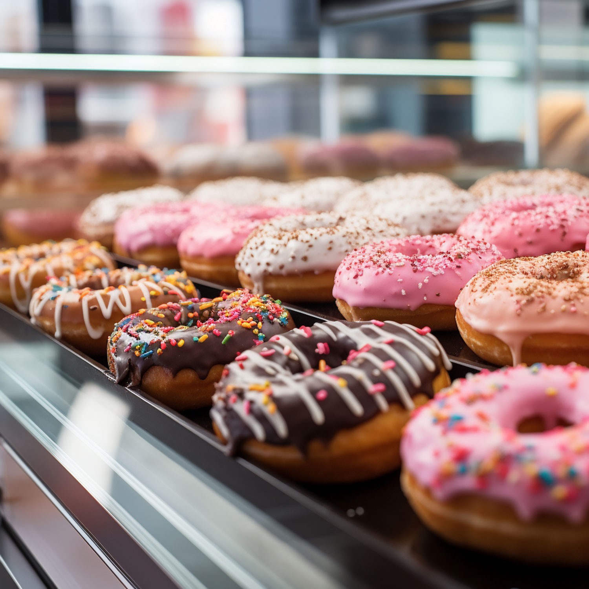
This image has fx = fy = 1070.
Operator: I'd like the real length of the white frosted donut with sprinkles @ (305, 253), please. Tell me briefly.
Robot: About 9.0 centimeters.
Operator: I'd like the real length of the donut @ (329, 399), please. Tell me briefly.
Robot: About 9.2 centimeters.
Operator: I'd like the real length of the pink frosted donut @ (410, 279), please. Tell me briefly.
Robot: About 8.4 centimeters.
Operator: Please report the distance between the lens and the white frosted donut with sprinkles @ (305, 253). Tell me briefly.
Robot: Looks like 57.5 centimeters.
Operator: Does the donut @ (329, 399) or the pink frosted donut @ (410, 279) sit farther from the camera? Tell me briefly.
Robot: The pink frosted donut, I'd say.
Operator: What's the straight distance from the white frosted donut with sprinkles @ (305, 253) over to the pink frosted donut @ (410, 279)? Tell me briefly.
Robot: Around 7.8 centimeters, point to point.
